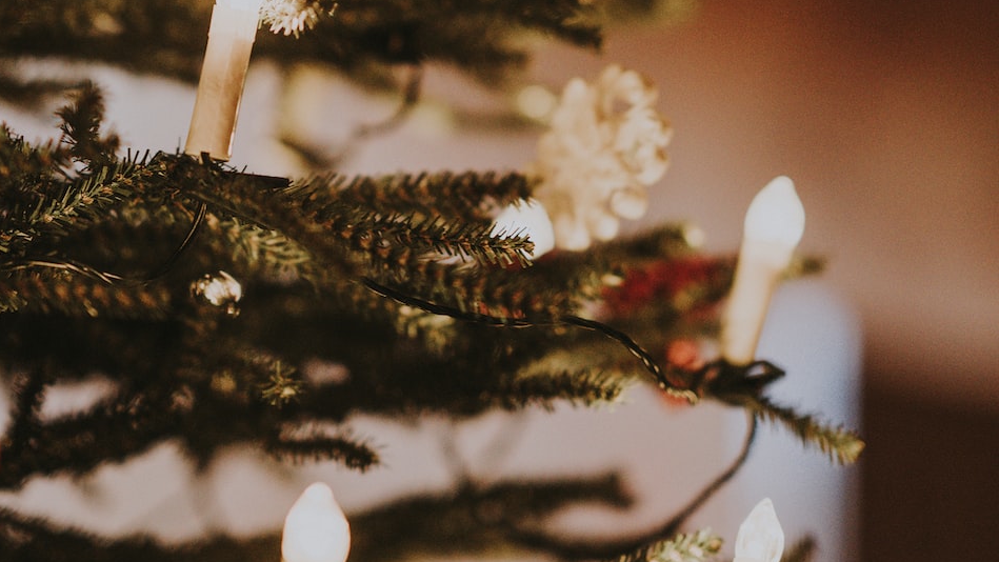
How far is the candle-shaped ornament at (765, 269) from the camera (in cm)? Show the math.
Edge pixels: (785, 176), (739, 364)
Physical size: about 11.0 cm
Apparent size = sqrt((785 - 739)^2 + (364 - 176)^2) = 194 px
Focal length: about 3530 px
Distance from the camera = focal length * physical size / apparent size = 3530 * 11.0 / 194 = 200.2 cm
